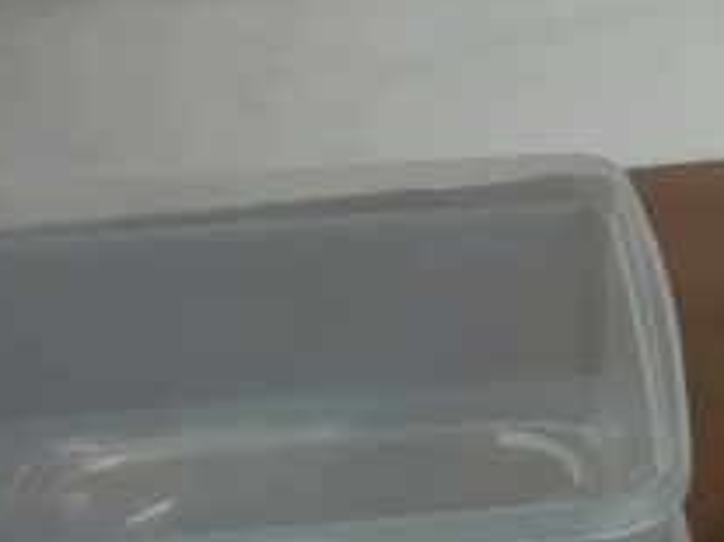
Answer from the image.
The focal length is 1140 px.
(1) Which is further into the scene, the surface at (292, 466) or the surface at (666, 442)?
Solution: the surface at (292, 466)
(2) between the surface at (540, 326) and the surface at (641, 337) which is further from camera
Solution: the surface at (540, 326)
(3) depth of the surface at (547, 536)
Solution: 21.7 cm
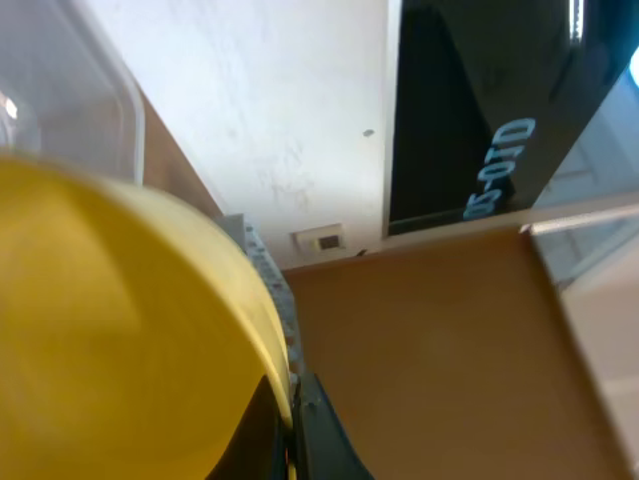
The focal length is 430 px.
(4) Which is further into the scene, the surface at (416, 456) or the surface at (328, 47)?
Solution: the surface at (416, 456)
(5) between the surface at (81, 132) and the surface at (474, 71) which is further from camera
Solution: the surface at (474, 71)
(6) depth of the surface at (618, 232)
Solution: 122.2 cm
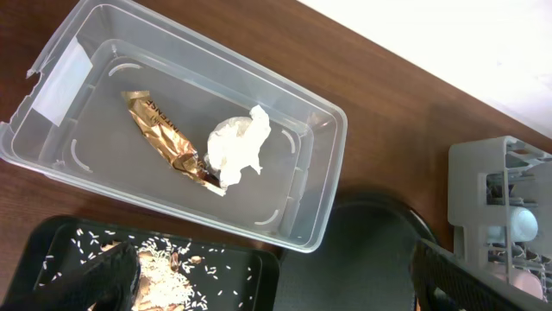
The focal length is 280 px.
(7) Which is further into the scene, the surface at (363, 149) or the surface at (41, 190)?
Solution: the surface at (363, 149)
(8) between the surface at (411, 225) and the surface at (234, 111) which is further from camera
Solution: the surface at (411, 225)
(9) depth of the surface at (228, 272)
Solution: 37.1 cm
